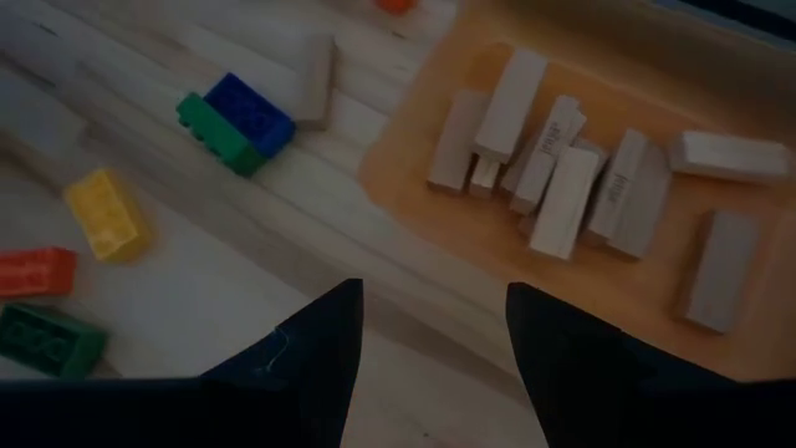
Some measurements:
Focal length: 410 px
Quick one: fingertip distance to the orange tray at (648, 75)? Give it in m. ~0.269 m
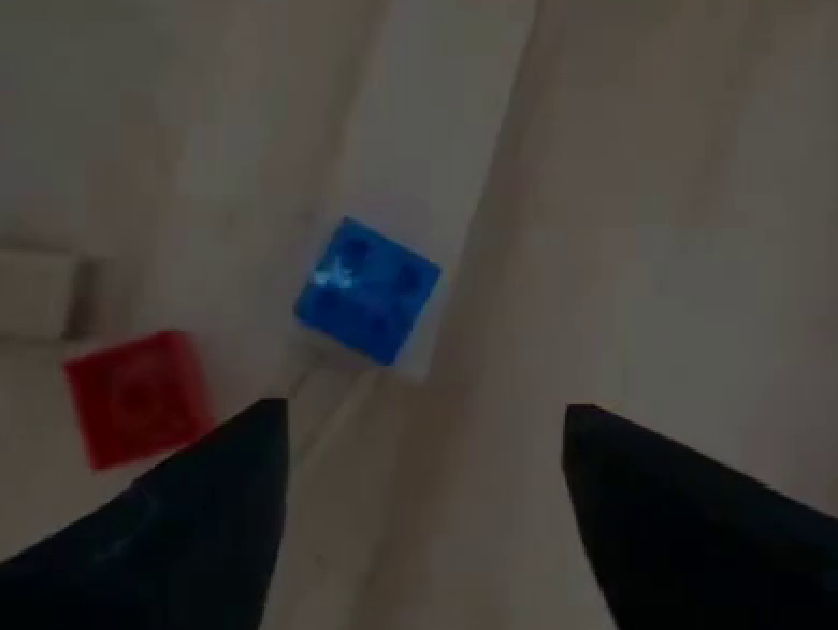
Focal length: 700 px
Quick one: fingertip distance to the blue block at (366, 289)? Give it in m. ~0.089 m
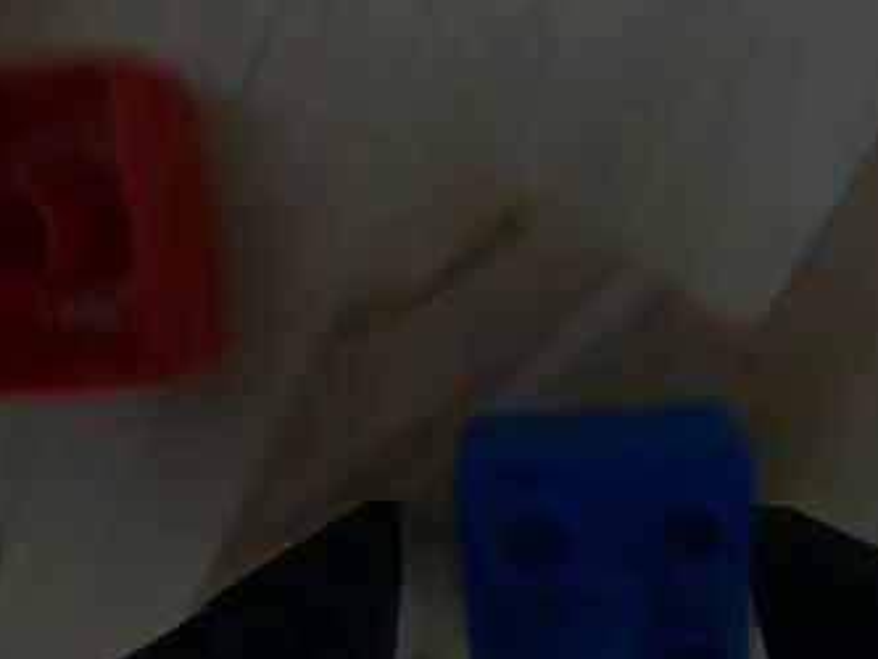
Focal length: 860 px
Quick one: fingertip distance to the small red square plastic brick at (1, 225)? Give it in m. ~0.074 m
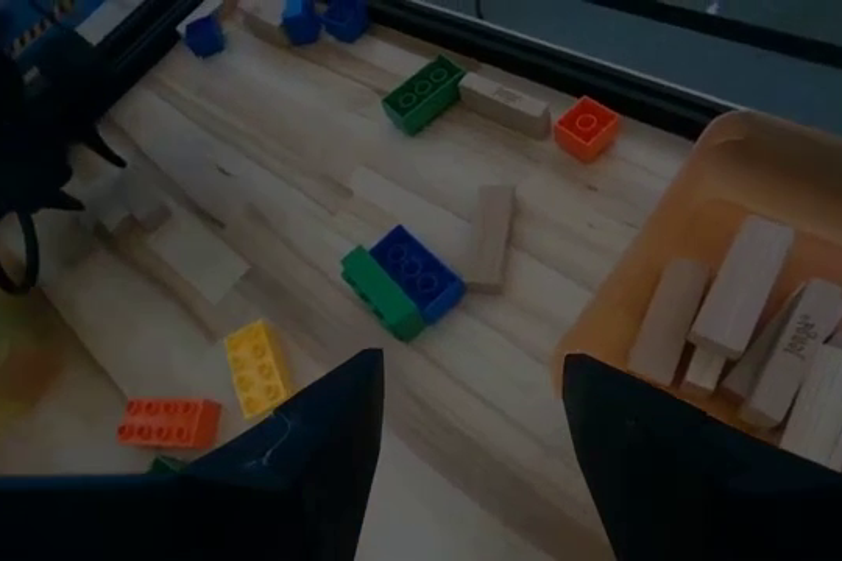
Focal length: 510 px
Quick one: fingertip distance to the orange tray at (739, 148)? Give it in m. ~0.265 m
